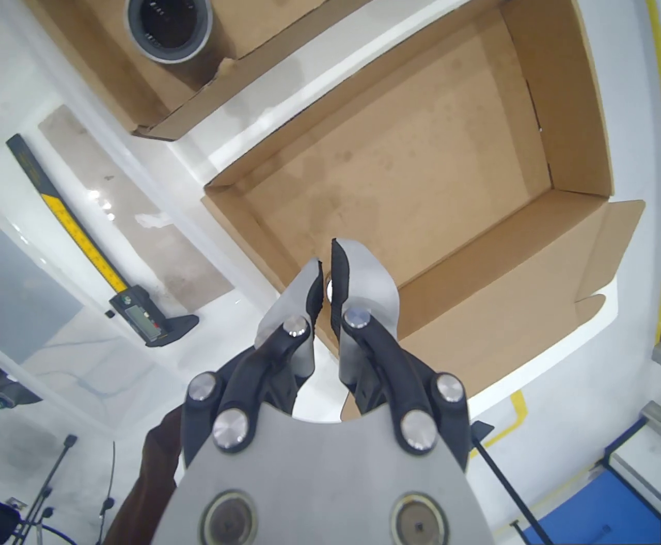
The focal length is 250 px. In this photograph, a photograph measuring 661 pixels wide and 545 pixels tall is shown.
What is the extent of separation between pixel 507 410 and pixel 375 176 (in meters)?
2.290

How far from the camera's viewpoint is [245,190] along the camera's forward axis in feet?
0.757

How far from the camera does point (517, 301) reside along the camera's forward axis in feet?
0.907

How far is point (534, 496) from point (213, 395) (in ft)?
14.430

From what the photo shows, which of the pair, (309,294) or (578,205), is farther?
(578,205)

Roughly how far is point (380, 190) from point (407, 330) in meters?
0.145

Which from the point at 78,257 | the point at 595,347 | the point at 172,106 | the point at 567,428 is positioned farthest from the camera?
the point at 567,428

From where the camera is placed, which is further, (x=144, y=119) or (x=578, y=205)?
(x=578, y=205)

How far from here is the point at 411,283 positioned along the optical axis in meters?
0.295

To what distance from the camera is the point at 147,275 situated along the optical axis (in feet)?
0.802

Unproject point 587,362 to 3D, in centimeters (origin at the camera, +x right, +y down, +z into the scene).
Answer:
(196.0, 76.0, 173.5)

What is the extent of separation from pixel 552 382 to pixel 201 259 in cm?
248.3

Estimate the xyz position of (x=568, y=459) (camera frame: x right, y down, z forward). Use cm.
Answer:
(256.2, 211.5, 237.1)

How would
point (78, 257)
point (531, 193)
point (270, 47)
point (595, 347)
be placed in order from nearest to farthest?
point (270, 47), point (78, 257), point (531, 193), point (595, 347)

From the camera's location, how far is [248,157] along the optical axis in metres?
0.175

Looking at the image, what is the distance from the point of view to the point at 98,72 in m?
0.137

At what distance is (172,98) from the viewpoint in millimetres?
196

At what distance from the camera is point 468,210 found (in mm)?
274

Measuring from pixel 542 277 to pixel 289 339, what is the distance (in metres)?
0.306

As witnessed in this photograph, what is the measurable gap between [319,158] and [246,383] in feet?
0.691

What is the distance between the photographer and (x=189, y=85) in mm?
193

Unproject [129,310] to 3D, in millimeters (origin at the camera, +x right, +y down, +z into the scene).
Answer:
(-202, 49, 240)

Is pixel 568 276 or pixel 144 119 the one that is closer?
pixel 144 119
